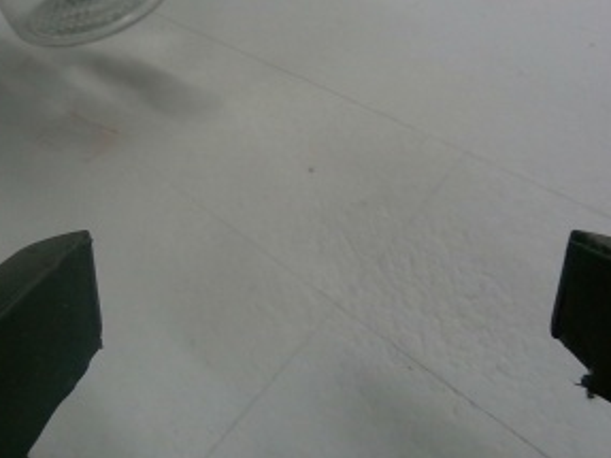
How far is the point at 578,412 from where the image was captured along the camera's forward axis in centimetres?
14.8

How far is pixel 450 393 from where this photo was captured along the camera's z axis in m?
0.155

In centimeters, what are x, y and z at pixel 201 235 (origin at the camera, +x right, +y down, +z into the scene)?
(-4.5, 0.3, 19.8)

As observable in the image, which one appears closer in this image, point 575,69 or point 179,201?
point 179,201

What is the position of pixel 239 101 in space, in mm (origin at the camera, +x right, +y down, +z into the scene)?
(-36, -68, 244)

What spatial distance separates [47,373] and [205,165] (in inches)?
6.31

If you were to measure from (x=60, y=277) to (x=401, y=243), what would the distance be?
0.137 metres

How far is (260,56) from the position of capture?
0.265 meters

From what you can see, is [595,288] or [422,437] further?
[422,437]

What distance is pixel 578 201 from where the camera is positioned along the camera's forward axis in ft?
0.623

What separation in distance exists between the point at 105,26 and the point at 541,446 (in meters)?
0.329

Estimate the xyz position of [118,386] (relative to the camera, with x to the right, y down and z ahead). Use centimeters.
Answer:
(-6.8, 5.7, 16.6)

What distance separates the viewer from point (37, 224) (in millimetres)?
211

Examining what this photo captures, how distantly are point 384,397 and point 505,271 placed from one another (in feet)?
0.216

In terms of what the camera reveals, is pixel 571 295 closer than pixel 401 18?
Yes

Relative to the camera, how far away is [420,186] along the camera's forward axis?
0.202 metres

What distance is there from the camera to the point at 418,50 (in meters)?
0.253

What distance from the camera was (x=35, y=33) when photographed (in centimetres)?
30.5

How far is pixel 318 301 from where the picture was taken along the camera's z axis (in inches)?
6.95

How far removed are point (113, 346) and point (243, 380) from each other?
0.175ft

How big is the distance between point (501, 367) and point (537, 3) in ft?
0.711

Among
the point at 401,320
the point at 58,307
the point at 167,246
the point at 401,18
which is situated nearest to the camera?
the point at 58,307

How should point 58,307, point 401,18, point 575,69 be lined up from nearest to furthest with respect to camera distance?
point 58,307
point 575,69
point 401,18
